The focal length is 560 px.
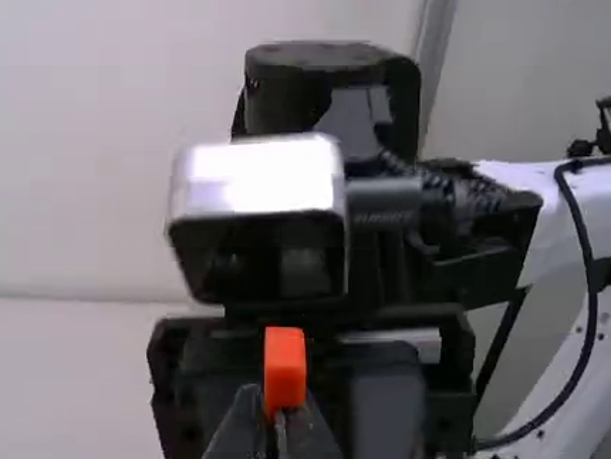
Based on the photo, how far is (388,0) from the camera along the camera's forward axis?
818 mm

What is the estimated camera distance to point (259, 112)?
0.209 meters

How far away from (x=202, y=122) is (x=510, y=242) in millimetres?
658

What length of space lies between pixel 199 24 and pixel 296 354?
78.9 centimetres

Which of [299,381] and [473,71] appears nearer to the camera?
[299,381]

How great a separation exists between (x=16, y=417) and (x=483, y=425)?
0.765 m

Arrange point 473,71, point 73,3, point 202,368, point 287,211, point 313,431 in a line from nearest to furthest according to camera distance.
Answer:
point 313,431, point 287,211, point 202,368, point 73,3, point 473,71

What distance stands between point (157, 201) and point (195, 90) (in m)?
0.198

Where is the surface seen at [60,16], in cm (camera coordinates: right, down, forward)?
(-34.6, -30.1, 74.8)

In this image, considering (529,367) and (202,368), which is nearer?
(202,368)

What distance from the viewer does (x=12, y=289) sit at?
3.065ft

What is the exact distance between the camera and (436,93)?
0.877 metres

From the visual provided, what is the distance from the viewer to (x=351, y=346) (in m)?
0.171

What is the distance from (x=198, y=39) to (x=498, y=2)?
44.9 centimetres

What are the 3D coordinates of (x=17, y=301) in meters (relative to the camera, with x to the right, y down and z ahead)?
(-0.496, 0.125, 0.928)

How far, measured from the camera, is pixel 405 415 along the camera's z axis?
0.499 ft

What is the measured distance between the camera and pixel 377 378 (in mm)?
156

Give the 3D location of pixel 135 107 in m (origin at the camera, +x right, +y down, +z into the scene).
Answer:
(-0.260, -0.187, 0.827)

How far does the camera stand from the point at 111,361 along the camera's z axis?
0.831 metres

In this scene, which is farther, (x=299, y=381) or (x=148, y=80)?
(x=148, y=80)

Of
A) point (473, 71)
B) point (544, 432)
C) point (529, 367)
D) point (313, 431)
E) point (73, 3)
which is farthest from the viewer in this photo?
point (529, 367)

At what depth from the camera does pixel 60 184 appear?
2.830 ft

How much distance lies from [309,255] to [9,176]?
0.849m
